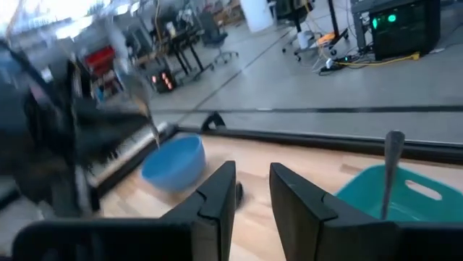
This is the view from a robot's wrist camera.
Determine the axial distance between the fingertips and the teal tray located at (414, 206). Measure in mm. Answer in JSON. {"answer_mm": 131}
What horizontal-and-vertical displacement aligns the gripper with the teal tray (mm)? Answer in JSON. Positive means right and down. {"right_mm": 204, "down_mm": 123}
